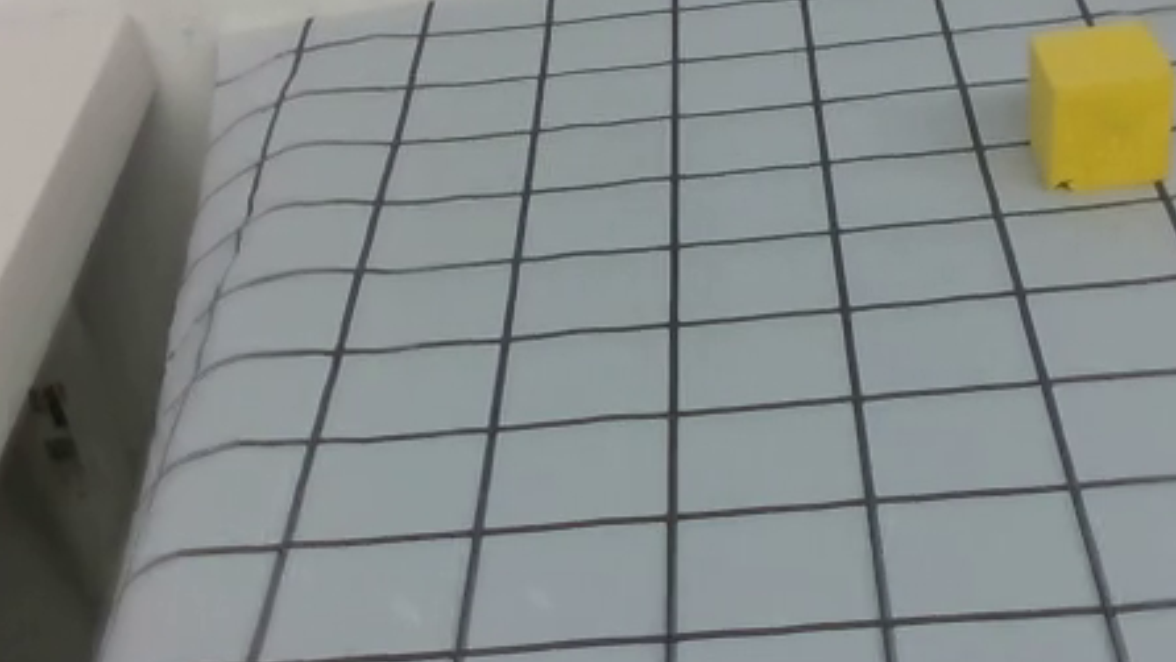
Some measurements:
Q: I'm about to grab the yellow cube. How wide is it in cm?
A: 4.0 cm
